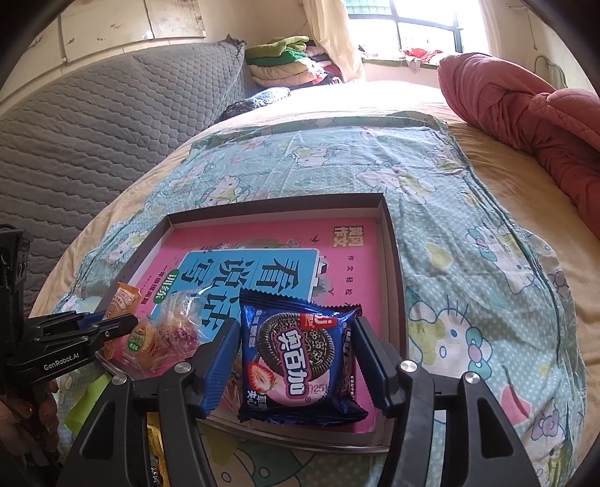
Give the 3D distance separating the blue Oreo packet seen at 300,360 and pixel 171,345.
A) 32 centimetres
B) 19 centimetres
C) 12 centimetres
C
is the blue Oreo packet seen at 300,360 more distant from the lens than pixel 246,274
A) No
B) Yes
A
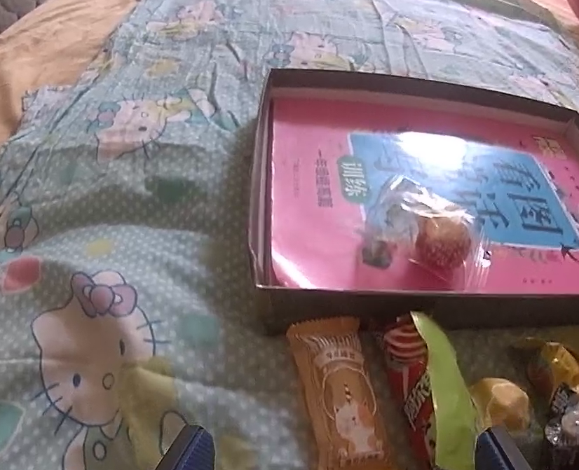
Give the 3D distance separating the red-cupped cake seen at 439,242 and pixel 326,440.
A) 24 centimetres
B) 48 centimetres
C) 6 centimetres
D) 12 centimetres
D
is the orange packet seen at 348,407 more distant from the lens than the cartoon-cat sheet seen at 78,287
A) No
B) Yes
A
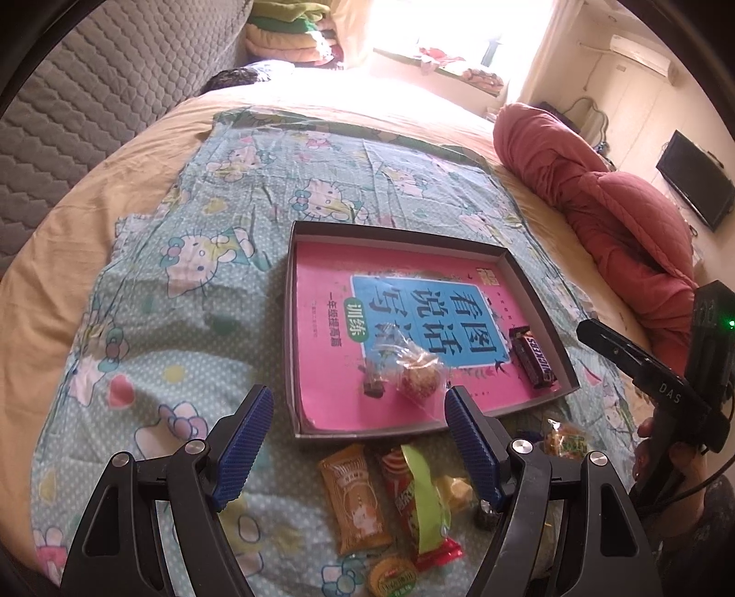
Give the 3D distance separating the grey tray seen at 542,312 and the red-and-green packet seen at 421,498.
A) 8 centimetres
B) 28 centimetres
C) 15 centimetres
B
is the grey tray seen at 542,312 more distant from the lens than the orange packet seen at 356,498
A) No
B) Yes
B
